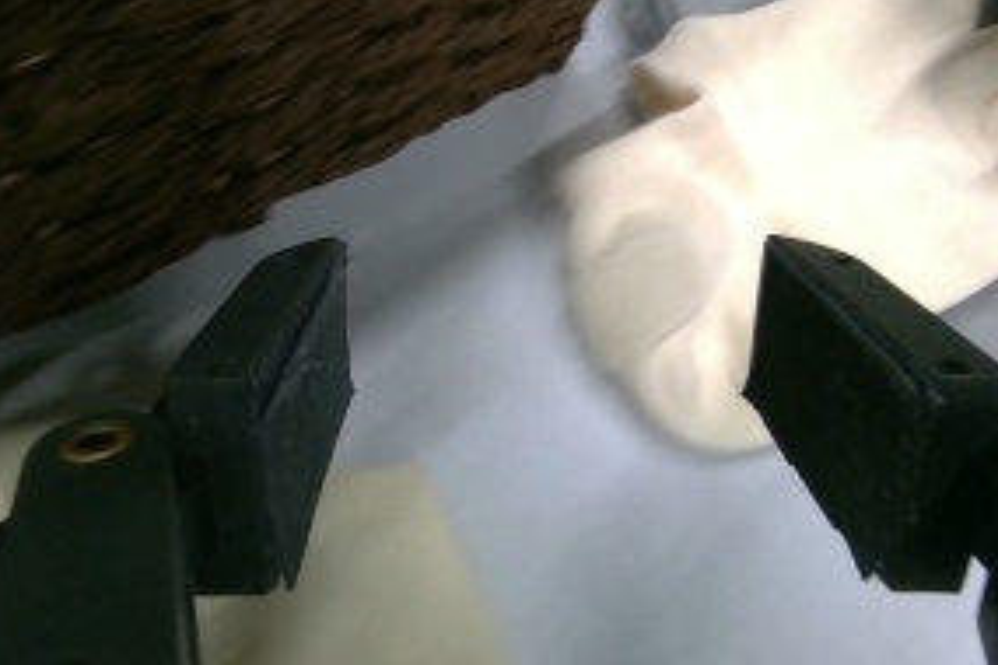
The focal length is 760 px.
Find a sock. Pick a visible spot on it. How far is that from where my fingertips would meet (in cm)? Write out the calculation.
Where the fingertips would meet: at (545, 295), depth ≈ 11.4 cm
Sock: at (789, 208), depth ≈ 16.2 cm
Forward = object depth − fingertip depth = 16.2 − 11.4 = 4.8 cm
Right of the fingertips ≈ 5.6 cm
Down from the fingertips ≈ -1.5 cm
Straight-line distance = √(forward² + right² + down²) = √(4.8² + 5.6² + (-1.5)²) = 7.5 cm
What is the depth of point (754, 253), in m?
0.157
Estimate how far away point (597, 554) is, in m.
0.135
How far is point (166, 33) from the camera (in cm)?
9.5
